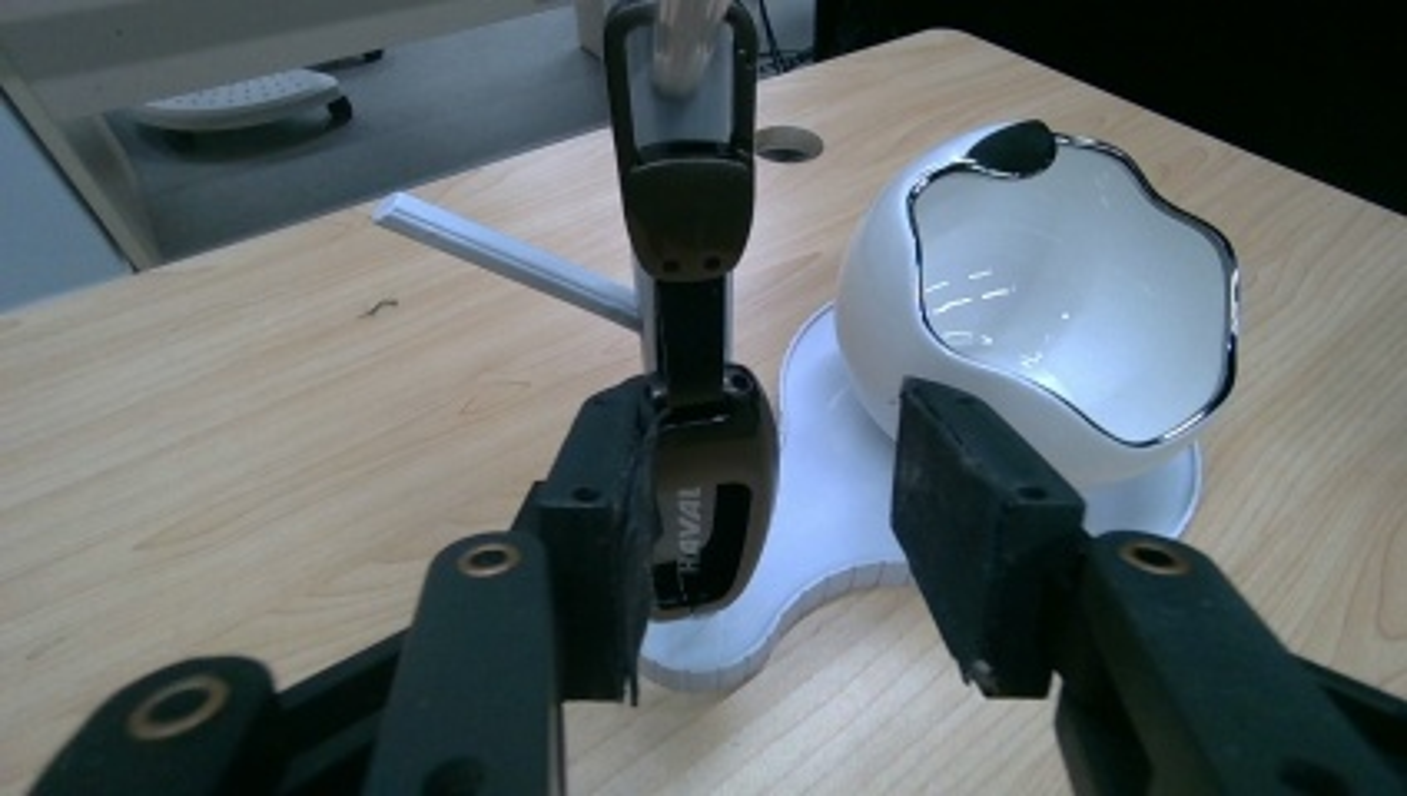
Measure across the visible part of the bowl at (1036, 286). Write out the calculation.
True span: about 13.1 cm
Edges: (852, 246), (1232, 353)
Span in the image = sqrt((1232 - 852)^2 + (353 - 246)^2) = 395 px
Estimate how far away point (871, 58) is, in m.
0.56
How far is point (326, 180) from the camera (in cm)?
148.8
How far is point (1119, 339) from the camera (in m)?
0.28
